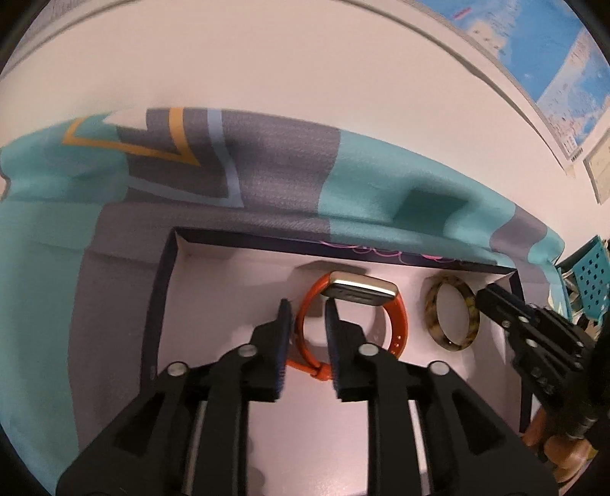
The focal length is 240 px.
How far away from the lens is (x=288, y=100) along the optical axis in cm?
13.9

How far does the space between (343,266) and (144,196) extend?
0.167 m

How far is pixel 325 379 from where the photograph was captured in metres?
0.110

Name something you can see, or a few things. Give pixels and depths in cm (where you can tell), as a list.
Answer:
- orange watch (355, 321)
- white tray (236, 263): 13.1 cm

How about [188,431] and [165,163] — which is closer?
[188,431]

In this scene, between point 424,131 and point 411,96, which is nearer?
point 411,96

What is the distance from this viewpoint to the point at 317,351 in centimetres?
12.4

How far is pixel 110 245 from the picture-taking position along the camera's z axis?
114 millimetres

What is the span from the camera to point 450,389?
5.4cm

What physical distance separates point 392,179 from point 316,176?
0.063 m

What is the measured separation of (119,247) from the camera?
116 mm

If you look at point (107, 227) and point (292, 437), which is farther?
point (107, 227)

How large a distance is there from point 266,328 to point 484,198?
0.251 metres

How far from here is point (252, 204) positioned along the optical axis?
18.3 cm

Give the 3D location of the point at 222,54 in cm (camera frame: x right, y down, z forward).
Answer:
(-5.3, -12.1, 10.4)

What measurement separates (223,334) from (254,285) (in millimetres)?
34

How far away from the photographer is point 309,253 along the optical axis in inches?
5.11

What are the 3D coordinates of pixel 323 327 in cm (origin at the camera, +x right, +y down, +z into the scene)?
(1.0, 4.8, 13.1)
